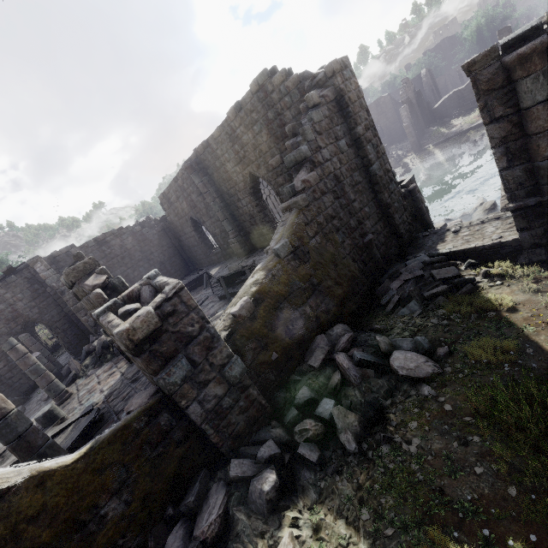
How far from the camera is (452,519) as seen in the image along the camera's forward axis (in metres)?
3.52

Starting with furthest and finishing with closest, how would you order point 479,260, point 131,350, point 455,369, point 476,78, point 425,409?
point 479,260
point 476,78
point 455,369
point 425,409
point 131,350

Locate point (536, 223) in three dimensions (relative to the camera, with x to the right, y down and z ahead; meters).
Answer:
(7.07, -1.35, 7.38)

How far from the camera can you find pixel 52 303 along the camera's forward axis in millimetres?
19547

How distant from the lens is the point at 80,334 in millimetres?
20312

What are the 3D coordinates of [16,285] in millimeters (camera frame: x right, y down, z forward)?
(-17417, 782, 18547)

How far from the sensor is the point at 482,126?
29625mm

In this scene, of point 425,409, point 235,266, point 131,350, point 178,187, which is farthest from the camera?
point 178,187

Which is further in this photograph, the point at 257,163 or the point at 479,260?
the point at 257,163

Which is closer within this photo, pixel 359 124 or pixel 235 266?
pixel 359 124

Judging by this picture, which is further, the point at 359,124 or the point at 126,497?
the point at 359,124

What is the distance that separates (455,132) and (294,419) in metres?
38.6

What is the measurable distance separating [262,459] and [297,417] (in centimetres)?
103

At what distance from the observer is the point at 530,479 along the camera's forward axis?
137 inches

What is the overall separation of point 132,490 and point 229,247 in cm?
1665

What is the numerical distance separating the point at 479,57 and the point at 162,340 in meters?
9.13

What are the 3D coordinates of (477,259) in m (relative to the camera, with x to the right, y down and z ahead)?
(6.63, -0.46, 8.93)

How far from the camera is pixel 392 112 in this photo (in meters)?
42.9

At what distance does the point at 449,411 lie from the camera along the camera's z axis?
4820 mm

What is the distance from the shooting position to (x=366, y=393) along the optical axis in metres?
5.72

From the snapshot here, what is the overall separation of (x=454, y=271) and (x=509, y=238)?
71.8 inches

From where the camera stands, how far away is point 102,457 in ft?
14.4

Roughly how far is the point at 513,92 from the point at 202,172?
14202mm
